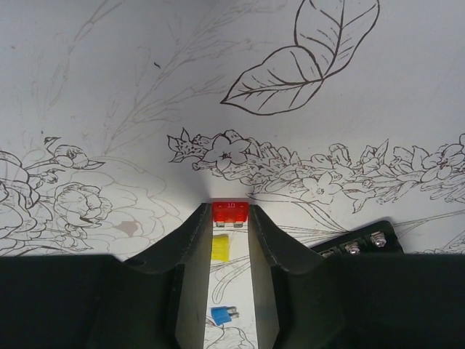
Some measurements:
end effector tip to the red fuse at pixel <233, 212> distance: 0.7 cm
